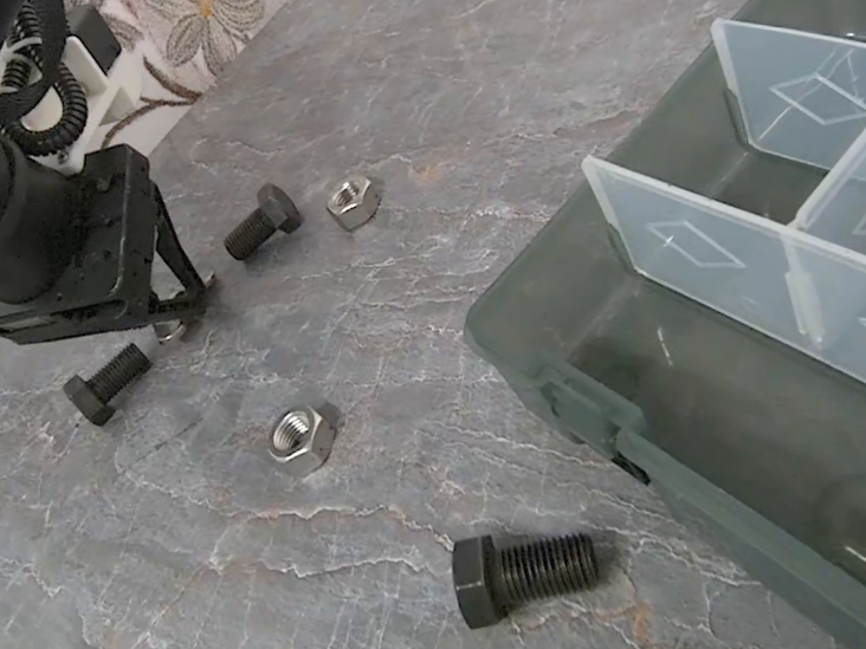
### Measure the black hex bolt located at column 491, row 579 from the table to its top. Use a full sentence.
In this pose, the height of the black hex bolt located at column 491, row 579 is 0.023 metres.

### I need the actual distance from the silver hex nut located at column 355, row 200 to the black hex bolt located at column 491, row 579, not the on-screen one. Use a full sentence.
As the crow flies, the silver hex nut located at column 355, row 200 to the black hex bolt located at column 491, row 579 is 0.214 metres.

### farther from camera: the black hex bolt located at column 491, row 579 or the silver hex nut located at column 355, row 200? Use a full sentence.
Comparing the silver hex nut located at column 355, row 200 and the black hex bolt located at column 491, row 579, the more distant object is the silver hex nut.

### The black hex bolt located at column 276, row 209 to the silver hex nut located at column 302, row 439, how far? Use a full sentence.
Going straight from the black hex bolt located at column 276, row 209 to the silver hex nut located at column 302, row 439 covers 0.141 metres.

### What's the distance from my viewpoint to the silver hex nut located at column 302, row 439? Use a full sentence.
As far as I can tell, the silver hex nut located at column 302, row 439 is 0.321 metres from the camera.

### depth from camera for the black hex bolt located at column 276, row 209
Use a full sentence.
The range from the camera to the black hex bolt located at column 276, row 209 is 0.421 metres.

